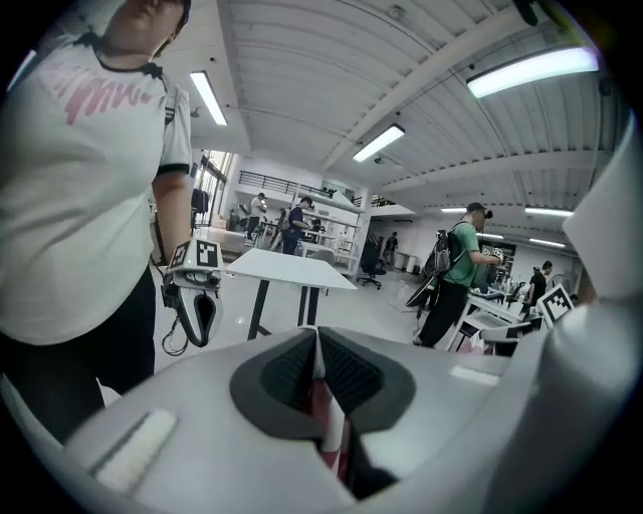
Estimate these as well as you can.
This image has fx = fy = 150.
Q: I'm trying to figure out how much farther back the spot at pixel (253, 129) is than the spot at pixel (336, 126). Any idea (metres)? Reply in plain English.
A: The depth gap between the spot at pixel (336, 126) and the farther spot at pixel (253, 129) is 0.35 m.
Q: I'm trying to figure out how much farther back the spot at pixel (309, 250) is than the spot at pixel (256, 313). Any idea (metres)? Reply in plain English.
A: The depth gap between the spot at pixel (256, 313) and the farther spot at pixel (309, 250) is 1.85 m.
Q: I'm trying to figure out how much farther back the spot at pixel (292, 131) is than the spot at pixel (230, 299). Any idea (metres)? Reply in plain English.
A: The depth gap between the spot at pixel (230, 299) and the farther spot at pixel (292, 131) is 0.80 m.
